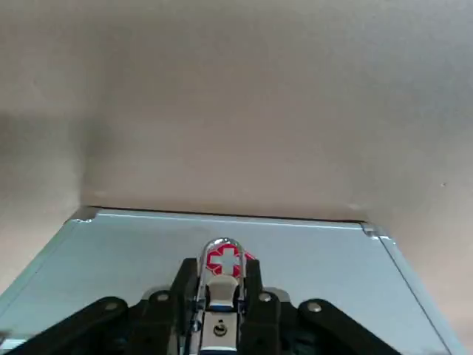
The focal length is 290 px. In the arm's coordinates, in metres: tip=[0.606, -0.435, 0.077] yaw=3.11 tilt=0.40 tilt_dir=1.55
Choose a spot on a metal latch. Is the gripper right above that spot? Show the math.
Metal latch: pixel (219, 295)
Spot straight below the gripper: (222, 274)
Offset right in the image ≈ 0.000 m
Offset up in the image ≈ -0.002 m
Image right, in the arm's axes = (cos(yaw), sin(yaw)) = (cos(3.11), sin(3.11)) = (-1.000, 0.032)
Image up, in the arm's axes = (-sin(yaw), cos(yaw)) = (-0.032, -1.000)
Move = offset right × image right + offset up × image up = 0.000 × (-1.000, 0.032) + (-0.002) × (-0.032, -1.000) = (0.000, 0.002) m
New position = tip + move = (0.606, -0.435) + (0.000, 0.002) = (0.606, -0.433) m
Length of the move = √(0.000² + 0.002²) = 0.002 m
Lined up (within 0.02 m)? 0.002 < 0.02, so yes
